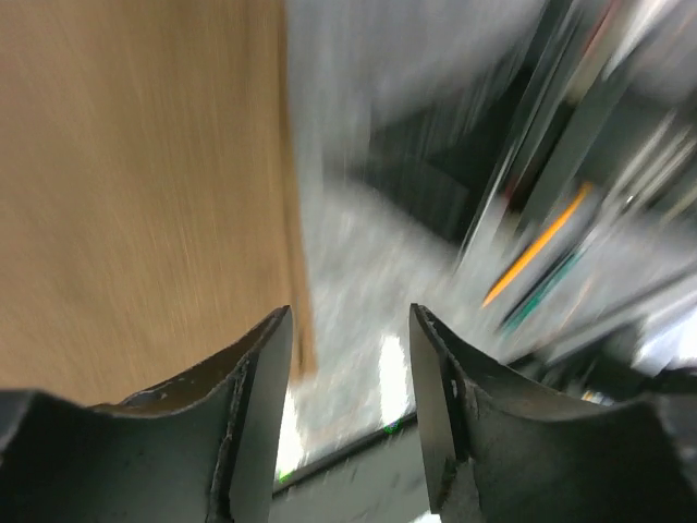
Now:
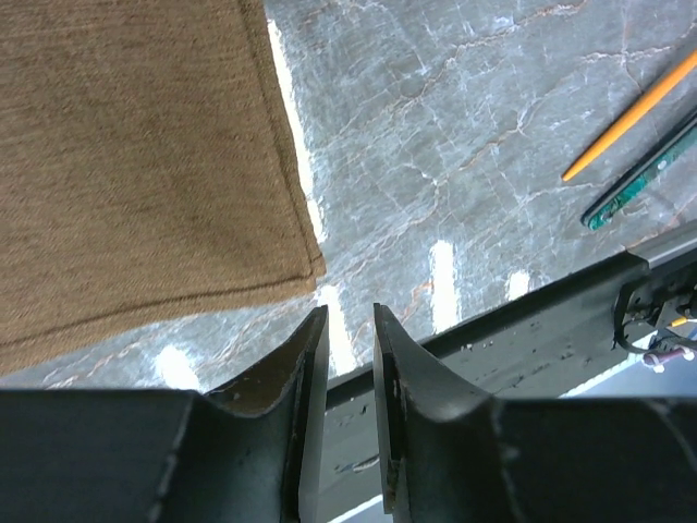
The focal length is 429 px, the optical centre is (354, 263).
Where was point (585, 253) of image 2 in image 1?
[509, 345]
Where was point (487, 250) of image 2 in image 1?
hidden
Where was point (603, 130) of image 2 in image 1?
[510, 264]
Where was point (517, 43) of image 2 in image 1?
hidden
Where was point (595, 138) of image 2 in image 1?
[506, 270]
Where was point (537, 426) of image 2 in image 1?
on the gripper
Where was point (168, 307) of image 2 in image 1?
hidden
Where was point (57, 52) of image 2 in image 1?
[213, 241]
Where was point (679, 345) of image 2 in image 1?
hidden
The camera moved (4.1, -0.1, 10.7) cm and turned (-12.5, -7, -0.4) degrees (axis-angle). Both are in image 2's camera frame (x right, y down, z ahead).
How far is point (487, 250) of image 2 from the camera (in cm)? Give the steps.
Match in image 1: hidden, so can't triangulate
Estimated depth ≈ 24.9 cm
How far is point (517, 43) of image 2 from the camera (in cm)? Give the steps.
Match in image 1: hidden, so can't triangulate
Estimated depth ≈ 19.2 cm
